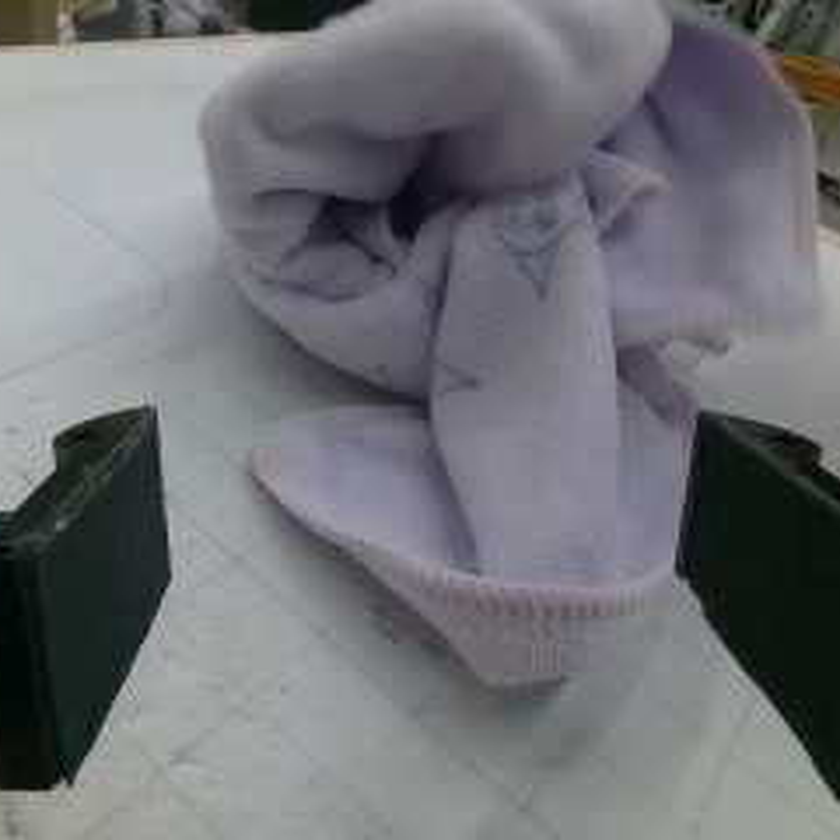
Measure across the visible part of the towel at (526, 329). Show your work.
Real span ≈ 11.8 cm
Edges: (331, 362), (814, 281)
Span in the image = √((814 − 331)² + (362 − 281)²) = 490 px
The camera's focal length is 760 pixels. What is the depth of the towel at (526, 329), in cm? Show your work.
Depth = focal length × real span / span in the image = 760 × 11.8 / 490 = 18.3 cm
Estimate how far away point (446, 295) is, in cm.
18.3
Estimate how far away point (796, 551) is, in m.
0.078
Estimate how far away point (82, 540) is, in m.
0.077
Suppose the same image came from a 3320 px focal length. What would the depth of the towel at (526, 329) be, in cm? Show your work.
Depth = focal length × real span / span in the image = 3320 × 11.8 / 490 = 80.0 cm
